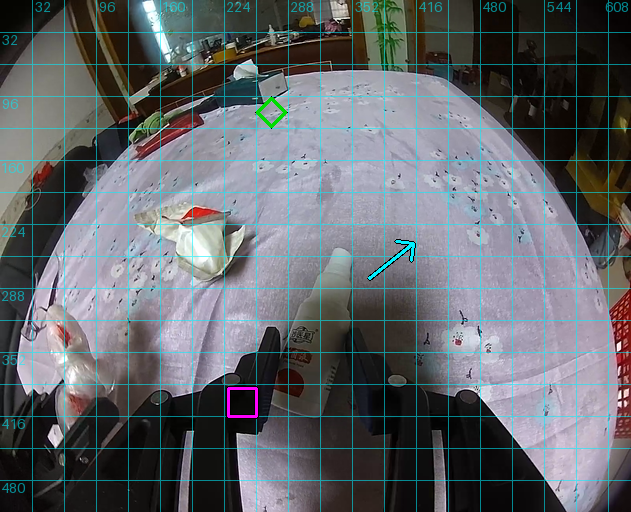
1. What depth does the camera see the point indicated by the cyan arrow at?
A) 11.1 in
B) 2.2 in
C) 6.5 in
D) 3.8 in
C)
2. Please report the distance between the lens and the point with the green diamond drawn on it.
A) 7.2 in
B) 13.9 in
B)
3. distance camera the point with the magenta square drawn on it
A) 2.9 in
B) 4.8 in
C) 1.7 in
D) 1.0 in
A)
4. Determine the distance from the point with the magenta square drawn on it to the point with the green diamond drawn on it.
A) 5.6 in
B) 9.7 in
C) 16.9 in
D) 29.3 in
C)
